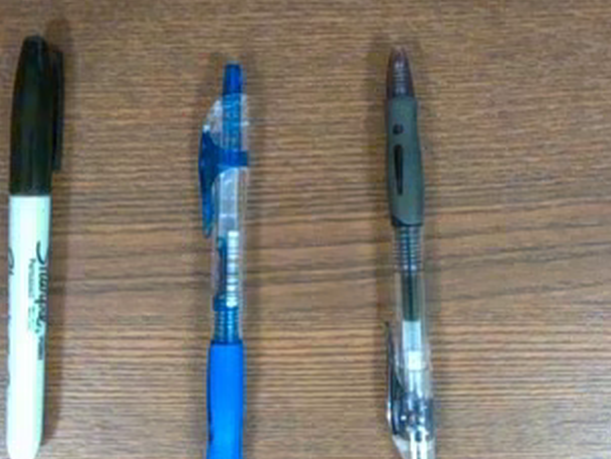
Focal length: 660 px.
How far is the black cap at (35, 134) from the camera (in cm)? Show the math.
Actual size ~ 5.0 cm
Endpoints: (34, 195), (39, 38)
Size in the image = sqrt((39 - 34)**2 + (195 - 38)**2) = 157 px
Depth = focal length * actual size / size in the image = 660 * 5.0 / 157 = 21.0 cm
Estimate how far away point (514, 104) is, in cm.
21.7
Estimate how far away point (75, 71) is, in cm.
21.7
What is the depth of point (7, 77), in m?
0.217
